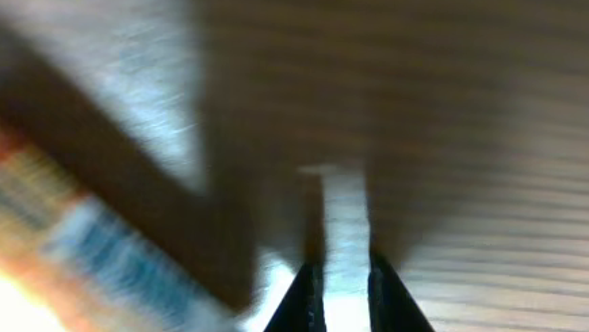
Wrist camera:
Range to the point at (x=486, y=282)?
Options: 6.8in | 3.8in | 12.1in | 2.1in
3.8in
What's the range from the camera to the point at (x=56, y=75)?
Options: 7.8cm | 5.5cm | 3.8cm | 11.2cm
7.8cm
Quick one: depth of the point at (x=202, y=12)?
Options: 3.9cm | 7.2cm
7.2cm
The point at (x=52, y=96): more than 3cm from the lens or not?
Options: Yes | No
Yes
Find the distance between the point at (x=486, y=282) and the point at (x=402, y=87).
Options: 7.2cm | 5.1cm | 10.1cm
5.1cm
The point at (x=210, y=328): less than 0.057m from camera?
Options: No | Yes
No
